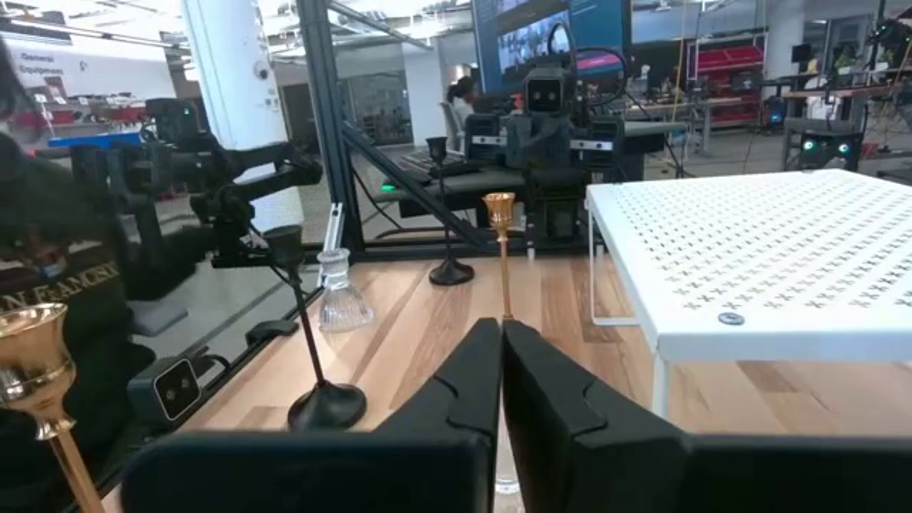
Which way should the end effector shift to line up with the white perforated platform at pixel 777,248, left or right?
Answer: Right, that's it.
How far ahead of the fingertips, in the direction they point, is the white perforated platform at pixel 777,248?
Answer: Around 14.9 cm to go.
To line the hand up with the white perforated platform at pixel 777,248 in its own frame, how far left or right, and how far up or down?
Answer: Move the gripper 16.9 cm to the right and 2.9 cm down.
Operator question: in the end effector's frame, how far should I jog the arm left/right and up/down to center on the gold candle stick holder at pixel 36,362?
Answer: In the gripper frame, pointing the fingers straight at the gold candle stick holder at pixel 36,362 calls for a shift of 16.5 cm to the left and 4.0 cm down.
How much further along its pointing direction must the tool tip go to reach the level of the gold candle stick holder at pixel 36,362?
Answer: Approx. 5.0 cm.
